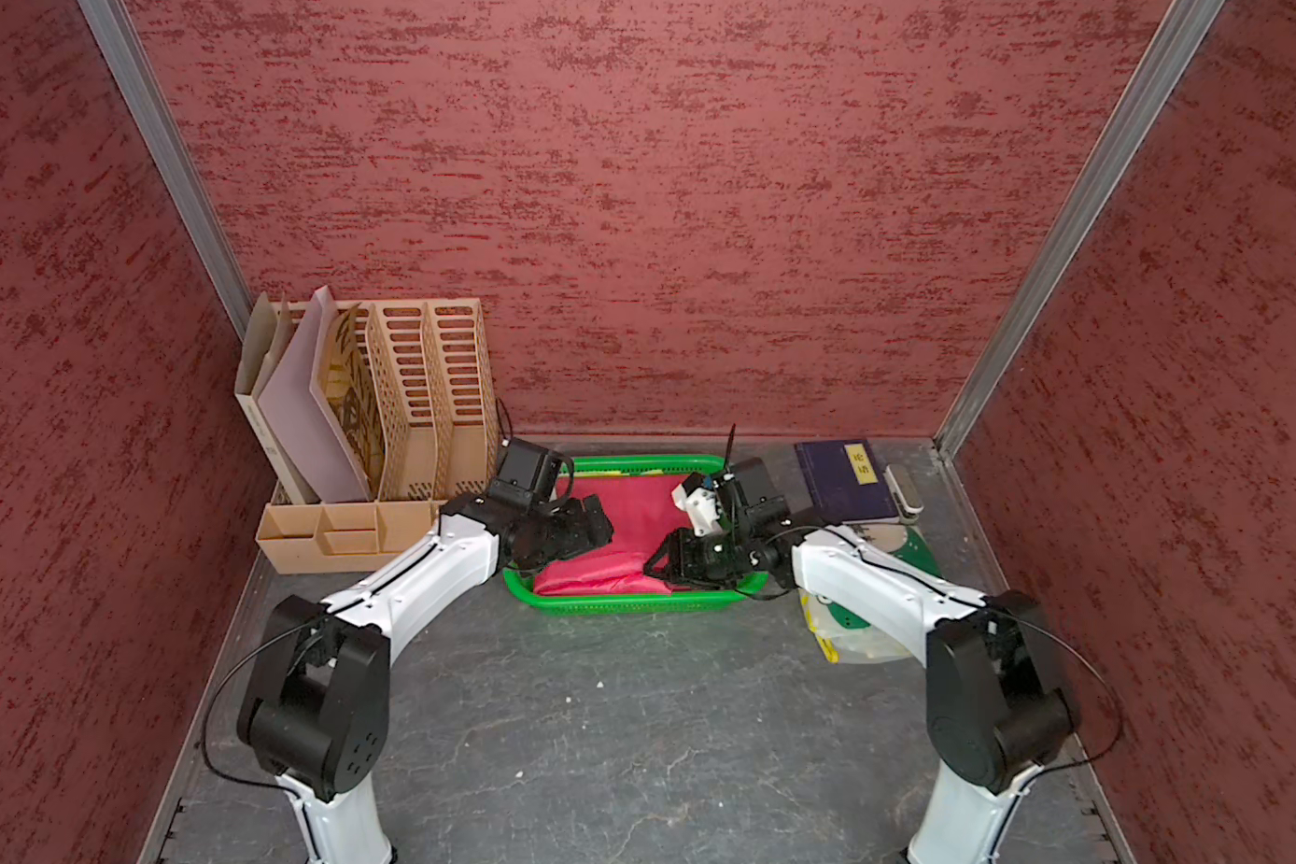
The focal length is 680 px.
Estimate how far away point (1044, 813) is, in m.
0.839
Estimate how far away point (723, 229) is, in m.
0.954
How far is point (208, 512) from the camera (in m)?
0.986
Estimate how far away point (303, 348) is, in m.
0.940
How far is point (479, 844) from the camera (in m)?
0.807
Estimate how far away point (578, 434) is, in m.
1.271
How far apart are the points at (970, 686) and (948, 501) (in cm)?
78.5
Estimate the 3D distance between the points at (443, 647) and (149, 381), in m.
0.510
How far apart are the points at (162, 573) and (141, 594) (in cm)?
4.7
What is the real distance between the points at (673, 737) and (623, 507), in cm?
32.3
